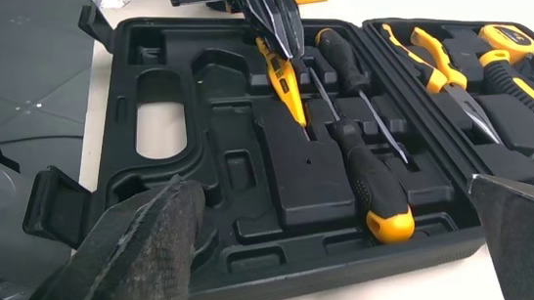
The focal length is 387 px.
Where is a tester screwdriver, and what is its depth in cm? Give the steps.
Pixel: (284, 94)
Edge pixels: (272, 85), (296, 77)
Size in the image = √((296 - 272)² + (85 - 77)²) = 25 px
Actual size ≈ 1.7 cm
Depth = focal length · actual size / size in the image = 387 · 1.7 / 25 = 26.3 cm
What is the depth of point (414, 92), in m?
0.275
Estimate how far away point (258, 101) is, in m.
0.271
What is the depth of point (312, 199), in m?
0.197
